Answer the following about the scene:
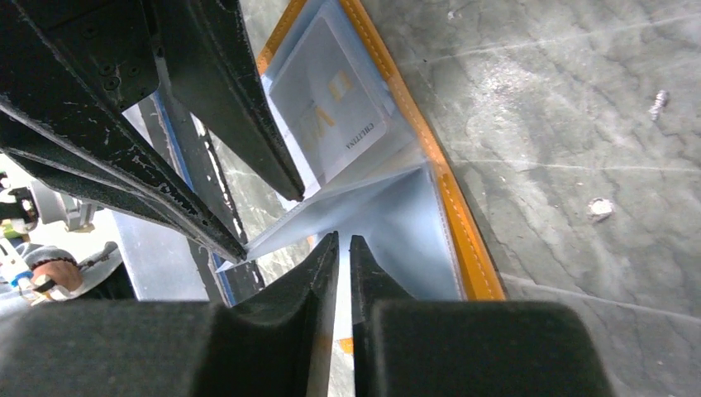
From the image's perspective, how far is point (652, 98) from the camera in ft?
0.284

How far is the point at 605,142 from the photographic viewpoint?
0.314ft

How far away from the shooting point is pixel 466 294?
13.3 cm

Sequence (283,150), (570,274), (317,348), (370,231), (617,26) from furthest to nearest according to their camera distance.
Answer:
1. (370,231)
2. (283,150)
3. (570,274)
4. (617,26)
5. (317,348)

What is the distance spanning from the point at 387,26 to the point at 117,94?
0.109 meters

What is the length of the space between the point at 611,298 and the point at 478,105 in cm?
7.1

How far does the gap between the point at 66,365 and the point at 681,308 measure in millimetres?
127

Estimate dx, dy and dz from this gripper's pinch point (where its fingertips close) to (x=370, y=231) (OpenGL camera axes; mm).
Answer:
(12, 3, -15)

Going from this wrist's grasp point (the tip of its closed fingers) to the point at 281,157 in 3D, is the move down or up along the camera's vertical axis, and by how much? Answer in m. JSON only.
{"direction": "up", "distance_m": 0.034}

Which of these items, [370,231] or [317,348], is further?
[370,231]

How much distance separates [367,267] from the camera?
4.09 inches

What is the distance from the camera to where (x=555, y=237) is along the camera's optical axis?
111mm

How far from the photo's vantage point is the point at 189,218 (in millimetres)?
120

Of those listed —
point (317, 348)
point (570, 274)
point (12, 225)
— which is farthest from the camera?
point (12, 225)

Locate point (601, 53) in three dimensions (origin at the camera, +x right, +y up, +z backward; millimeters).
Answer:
(63, 37, -92)

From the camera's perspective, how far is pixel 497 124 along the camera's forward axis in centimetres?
11.5

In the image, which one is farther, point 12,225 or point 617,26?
point 12,225

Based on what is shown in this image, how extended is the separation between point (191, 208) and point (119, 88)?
63 mm

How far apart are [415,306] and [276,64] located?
16.0 cm

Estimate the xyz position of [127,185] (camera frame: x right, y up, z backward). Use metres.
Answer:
(-0.072, 0.003, -0.111)

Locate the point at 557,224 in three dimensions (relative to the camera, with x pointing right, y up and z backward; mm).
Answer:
(62, -9, -109)

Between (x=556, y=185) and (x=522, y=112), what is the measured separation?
24 millimetres

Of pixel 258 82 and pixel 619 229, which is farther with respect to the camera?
pixel 258 82

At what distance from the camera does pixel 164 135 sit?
326 mm

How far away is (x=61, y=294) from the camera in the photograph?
0.875 metres

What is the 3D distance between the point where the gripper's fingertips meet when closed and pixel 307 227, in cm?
2.3

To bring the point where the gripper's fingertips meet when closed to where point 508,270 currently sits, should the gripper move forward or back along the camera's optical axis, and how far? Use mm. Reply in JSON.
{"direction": "back", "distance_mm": 25}
